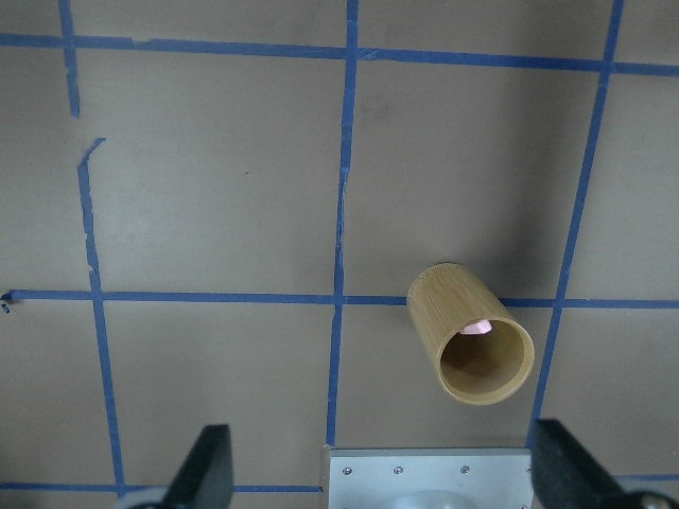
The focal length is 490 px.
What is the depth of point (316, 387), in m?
0.545
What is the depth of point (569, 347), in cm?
54.6
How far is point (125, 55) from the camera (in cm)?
42.9
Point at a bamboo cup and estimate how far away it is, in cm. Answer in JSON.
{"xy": [482, 368], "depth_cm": 44.7}
